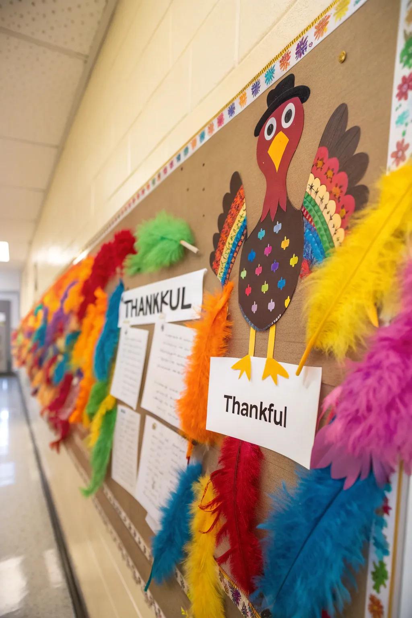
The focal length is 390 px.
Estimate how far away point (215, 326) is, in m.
0.81
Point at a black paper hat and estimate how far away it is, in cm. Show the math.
Location: (281, 97)
Edge pixels: (254, 128), (306, 86)
Size in the image = √((306 − 254)² + (128 − 86)²) = 67 px
Real size ≈ 12.0 cm
Depth = focal length × real size / size in the image = 390 × 12.0 / 67 = 69.9 cm
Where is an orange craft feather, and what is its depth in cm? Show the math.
Location: (200, 365)
Edge pixels: (190, 439), (227, 283)
Size in the image = √((227 − 190)² + (439 − 283)²) = 160 px
Real size ≈ 34.2 cm
Depth = focal length × real size / size in the image = 390 × 34.2 / 160 = 83.4 cm
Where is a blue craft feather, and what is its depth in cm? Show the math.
Location: (174, 526)
Edge pixels: (146, 590), (194, 463)
Size in the image = √((194 − 146)² + (590 − 463)²) = 136 px
Real size ≈ 31.2 cm
Depth = focal length × real size / size in the image = 390 × 31.2 / 136 = 89.5 cm
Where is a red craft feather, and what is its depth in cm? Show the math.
Location: (237, 508)
Edge pixels: (234, 438), (244, 591)
Size in the image = √((244 − 234)² + (591 − 438)²) = 153 px
Real size ≈ 27.7 cm
Depth = focal length × real size / size in the image = 390 × 27.7 / 153 = 70.6 cm
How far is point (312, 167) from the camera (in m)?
0.64
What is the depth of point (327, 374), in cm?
58.6
